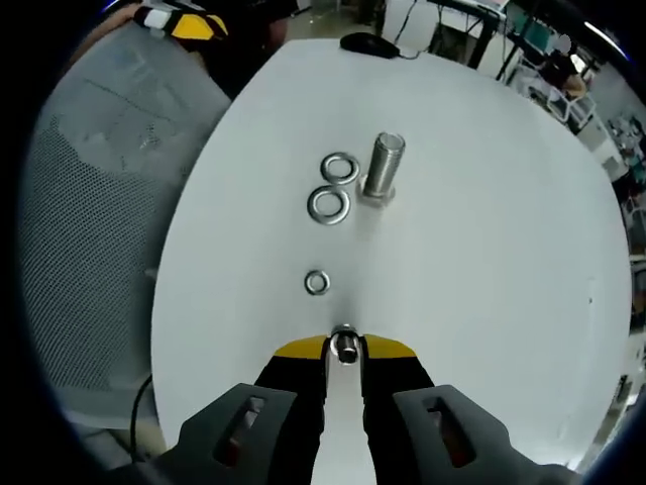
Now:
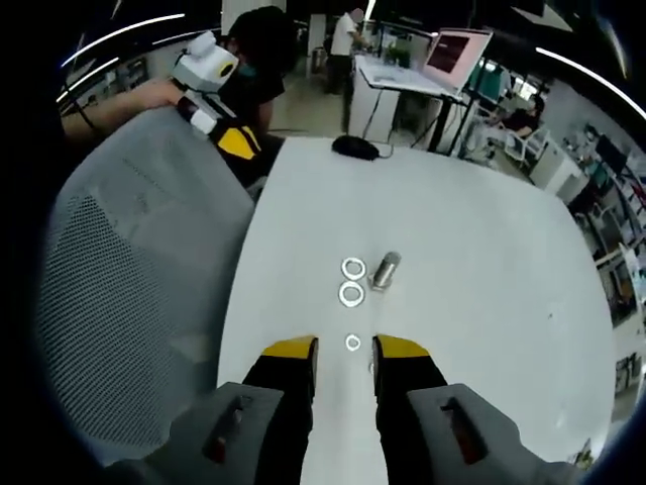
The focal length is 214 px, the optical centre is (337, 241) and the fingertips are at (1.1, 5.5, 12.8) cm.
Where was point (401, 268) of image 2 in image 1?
[404, 167]
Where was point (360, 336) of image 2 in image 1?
[331, 272]
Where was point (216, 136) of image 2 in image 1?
[170, 28]
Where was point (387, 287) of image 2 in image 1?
[385, 200]
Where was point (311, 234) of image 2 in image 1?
[290, 125]
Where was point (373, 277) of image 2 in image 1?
[365, 181]
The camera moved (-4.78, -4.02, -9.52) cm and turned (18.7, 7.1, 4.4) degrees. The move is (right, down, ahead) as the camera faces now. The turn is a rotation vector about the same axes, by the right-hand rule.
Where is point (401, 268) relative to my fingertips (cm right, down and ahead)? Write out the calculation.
Same point in image 1: (404, 167)
Lens distortion: too large to triangulate
Depth: about 30.6 cm
Right of the camera: about 9.4 cm
Down from the camera: about 3.9 cm
Offset = (right, down, depth) - fingertips = (9.4, 3.9, 30.6) - (1.1, 5.5, 12.8) = (8.3, -1.6, 17.8) cm
If I closed now, would that point be between the fingertips? no
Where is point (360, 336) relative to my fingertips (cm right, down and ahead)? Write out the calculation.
Same point in image 1: (331, 272)
Lens distortion: small
Corrected for the turn = (331, 272) rotated by (-18.7, -7.1, -4.4) degrees = (307, 352)
Shift in x = 307 - 360 = -53 px
Pixels from centre = 307 - 337 = -30 px
Depth = (focal length * move right - pixels from centre * move ahead) / shift = (214 * (-4.78) - (-30) * (-9.52)) / (-53) = (-1022.92 - 285.6) / (-53) = -1308.52 / (-53) = 24.7 cm
Right of the camera: about 2.8 cm
Down from the camera: about 11.7 cm
Offset = (right, down, depth) - fingertips = (2.8, 11.7, 24.7) - (1.1, 5.5, 12.8) = (1.7, 6.2, 11.9) cm
If I closed now, would that point be between the fingertips? no
